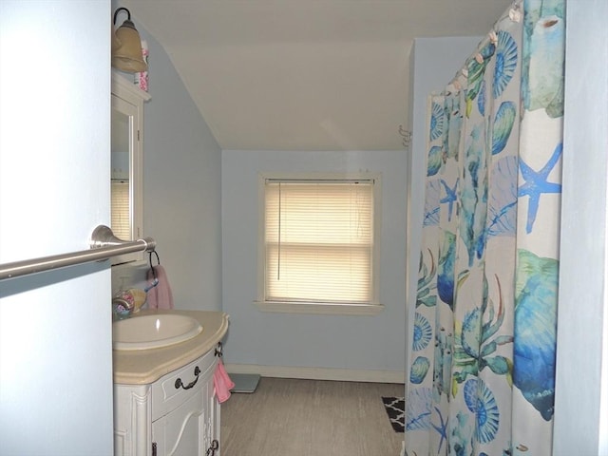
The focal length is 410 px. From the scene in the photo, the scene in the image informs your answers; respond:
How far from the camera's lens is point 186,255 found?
282cm

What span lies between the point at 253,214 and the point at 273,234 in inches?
9.6

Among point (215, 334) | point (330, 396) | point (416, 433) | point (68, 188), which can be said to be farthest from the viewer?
point (330, 396)

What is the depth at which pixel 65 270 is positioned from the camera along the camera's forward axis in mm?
616

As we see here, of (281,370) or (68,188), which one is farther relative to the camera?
(281,370)

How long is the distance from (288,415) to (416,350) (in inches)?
50.7

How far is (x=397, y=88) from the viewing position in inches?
107

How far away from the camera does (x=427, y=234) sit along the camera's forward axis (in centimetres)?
201

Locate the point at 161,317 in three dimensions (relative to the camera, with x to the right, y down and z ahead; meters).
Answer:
(-0.66, 0.41, 1.92)

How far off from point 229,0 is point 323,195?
1.83m

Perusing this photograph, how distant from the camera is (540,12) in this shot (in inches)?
37.0

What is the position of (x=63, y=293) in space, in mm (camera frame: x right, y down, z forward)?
(-348, 94, 600)

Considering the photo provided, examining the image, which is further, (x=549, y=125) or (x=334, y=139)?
(x=334, y=139)

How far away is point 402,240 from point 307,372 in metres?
1.39

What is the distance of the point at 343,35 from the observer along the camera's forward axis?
89.8 inches

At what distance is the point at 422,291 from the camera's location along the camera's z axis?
6.61 feet

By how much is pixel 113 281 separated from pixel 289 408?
5.50ft

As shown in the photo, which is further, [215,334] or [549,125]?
[215,334]

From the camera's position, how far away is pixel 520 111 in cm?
102

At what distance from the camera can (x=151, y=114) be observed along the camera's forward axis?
2.31m

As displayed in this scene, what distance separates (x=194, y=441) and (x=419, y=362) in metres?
1.10

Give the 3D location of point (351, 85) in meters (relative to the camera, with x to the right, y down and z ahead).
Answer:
(0.31, -0.94, 2.72)

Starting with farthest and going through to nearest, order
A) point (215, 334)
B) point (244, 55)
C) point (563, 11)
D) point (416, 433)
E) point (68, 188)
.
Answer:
point (244, 55), point (416, 433), point (215, 334), point (563, 11), point (68, 188)
